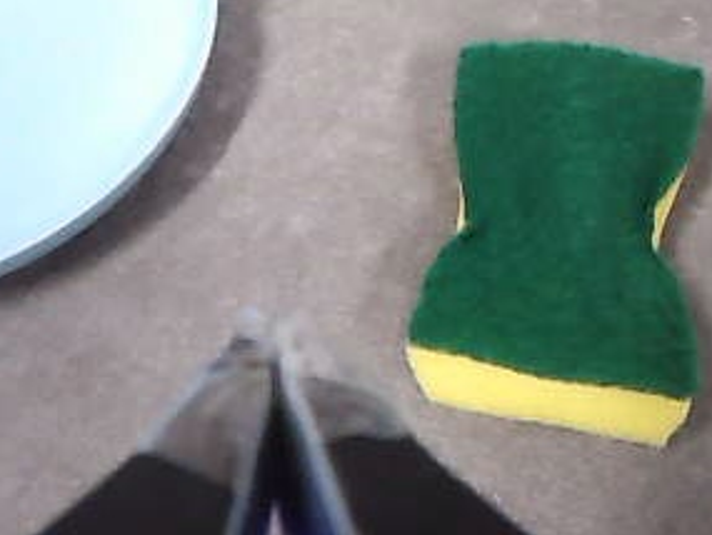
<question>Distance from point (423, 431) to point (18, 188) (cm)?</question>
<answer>14.3 cm</answer>
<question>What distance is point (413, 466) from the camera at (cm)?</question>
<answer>9.9 cm</answer>
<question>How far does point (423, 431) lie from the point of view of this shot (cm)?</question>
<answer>30.1 cm</answer>
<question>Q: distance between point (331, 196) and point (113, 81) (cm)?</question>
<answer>8.4 cm</answer>
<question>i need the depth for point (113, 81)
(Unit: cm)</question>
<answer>36.0 cm</answer>
